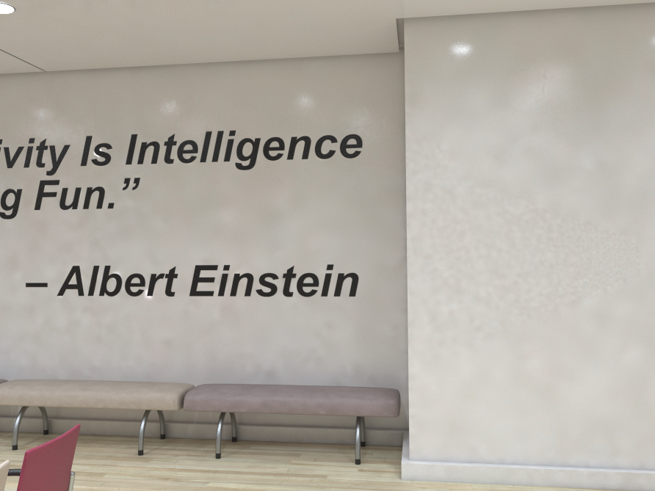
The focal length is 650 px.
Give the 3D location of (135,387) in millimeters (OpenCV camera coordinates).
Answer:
(-1679, 1245, 5694)

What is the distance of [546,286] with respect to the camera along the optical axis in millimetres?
4856

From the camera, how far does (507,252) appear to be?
4.90 meters

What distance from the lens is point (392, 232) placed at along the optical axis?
19.2 feet

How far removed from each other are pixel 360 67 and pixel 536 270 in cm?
244

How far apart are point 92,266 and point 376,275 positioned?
2.73 meters

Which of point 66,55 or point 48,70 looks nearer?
point 66,55

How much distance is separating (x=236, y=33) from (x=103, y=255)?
251 cm

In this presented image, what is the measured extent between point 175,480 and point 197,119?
320 centimetres

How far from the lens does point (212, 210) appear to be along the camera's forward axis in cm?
610

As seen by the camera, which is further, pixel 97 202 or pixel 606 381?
pixel 97 202

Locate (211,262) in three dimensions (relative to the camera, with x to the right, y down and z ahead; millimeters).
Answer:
(-1084, 158, 6093)

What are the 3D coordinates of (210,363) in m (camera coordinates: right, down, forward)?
(-1.09, 1.10, 6.09)

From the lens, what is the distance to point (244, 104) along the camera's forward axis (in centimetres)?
606

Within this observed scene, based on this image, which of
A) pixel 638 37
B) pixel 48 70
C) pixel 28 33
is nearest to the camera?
pixel 638 37

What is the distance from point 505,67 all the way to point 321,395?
2.98 meters

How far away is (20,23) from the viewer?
4962 millimetres

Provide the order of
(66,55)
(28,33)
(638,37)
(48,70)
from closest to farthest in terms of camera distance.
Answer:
(638,37)
(28,33)
(66,55)
(48,70)

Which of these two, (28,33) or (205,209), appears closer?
(28,33)

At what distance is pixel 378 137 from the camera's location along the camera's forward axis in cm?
589

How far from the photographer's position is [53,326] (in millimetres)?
6311

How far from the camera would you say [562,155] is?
485 cm

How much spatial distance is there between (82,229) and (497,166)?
393cm
